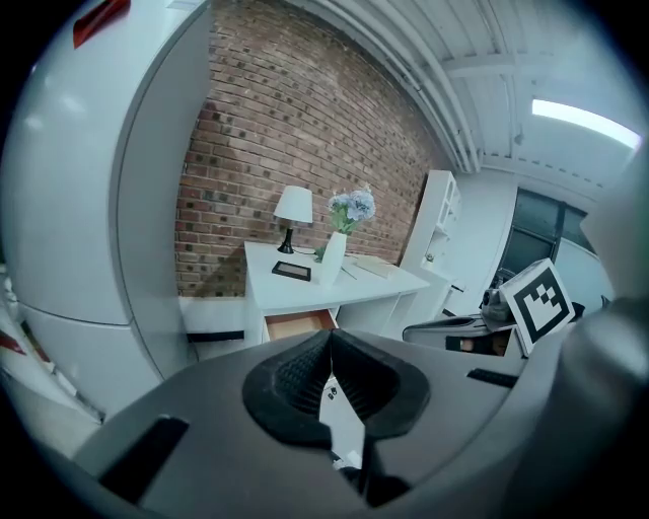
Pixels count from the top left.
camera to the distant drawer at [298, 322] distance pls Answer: about 64.9cm
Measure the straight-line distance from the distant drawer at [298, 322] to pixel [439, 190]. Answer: about 198.5cm
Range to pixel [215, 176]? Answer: about 63.2cm
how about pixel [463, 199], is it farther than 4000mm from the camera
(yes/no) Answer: no
